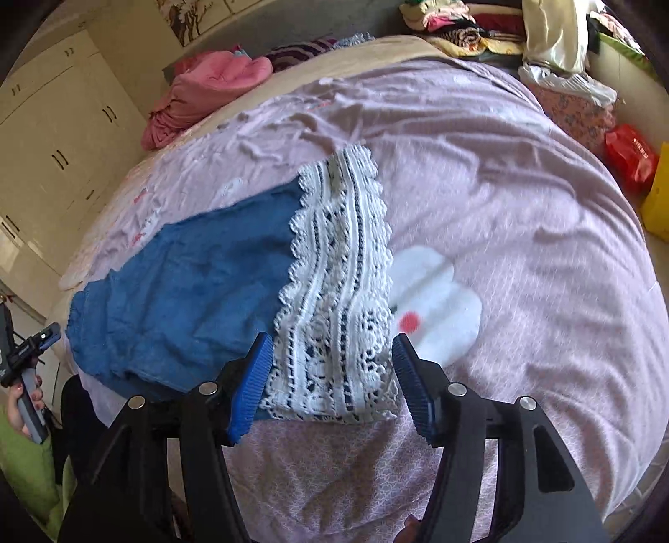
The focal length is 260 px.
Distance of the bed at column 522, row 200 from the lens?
15.5 cm
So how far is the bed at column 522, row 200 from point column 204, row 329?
27.0 cm
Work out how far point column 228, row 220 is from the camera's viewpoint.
24.0 cm
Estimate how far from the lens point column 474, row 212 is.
16.4 cm
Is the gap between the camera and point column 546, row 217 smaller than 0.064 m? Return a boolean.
False
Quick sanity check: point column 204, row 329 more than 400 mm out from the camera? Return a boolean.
False
